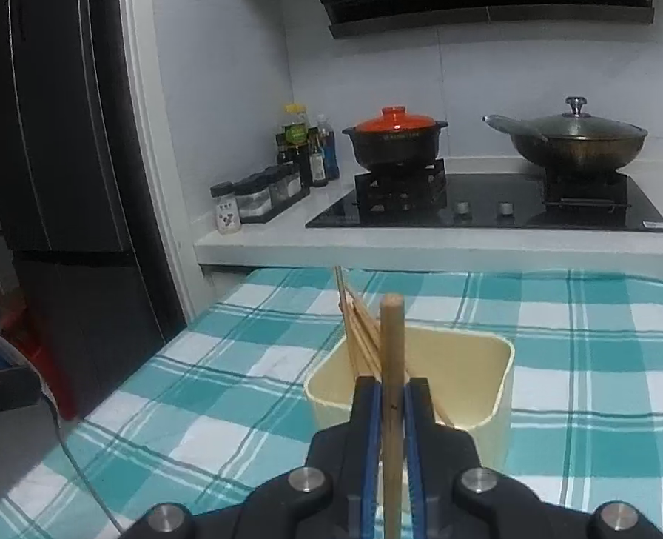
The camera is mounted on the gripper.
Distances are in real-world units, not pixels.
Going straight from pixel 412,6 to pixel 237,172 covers 625 mm.
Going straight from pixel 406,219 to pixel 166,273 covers 539 mm.
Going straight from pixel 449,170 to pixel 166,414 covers 1012 mm.
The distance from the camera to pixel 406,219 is 913 mm.
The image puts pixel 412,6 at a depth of 1022 mm.
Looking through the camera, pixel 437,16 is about 1028 mm away.
